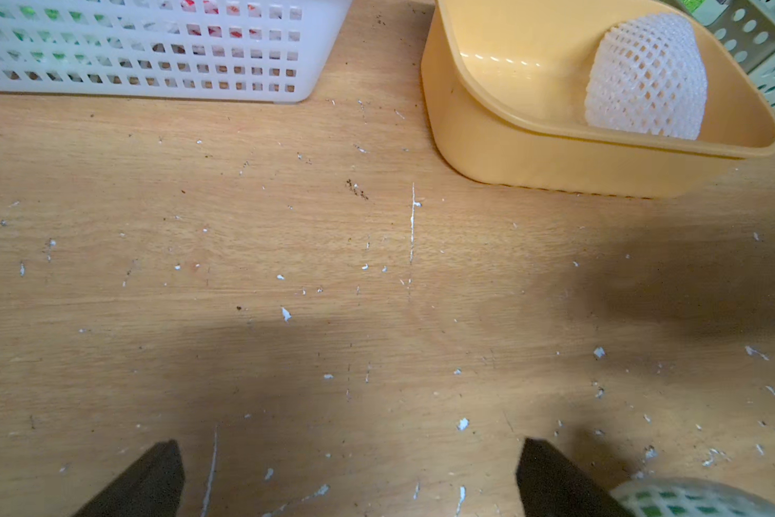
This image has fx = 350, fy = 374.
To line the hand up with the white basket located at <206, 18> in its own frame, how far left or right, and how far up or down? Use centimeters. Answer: Move 6.9 cm left and 10.9 cm up.
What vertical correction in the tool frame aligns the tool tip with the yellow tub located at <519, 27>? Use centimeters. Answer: It's 11.6 cm up in the gripper's frame.
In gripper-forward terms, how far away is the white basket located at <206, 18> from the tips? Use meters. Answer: Something like 0.149 m.
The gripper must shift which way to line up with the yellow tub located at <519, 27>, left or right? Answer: Right, as far as I can tell.
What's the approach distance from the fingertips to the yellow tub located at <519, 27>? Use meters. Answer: About 0.284 m, forward only.
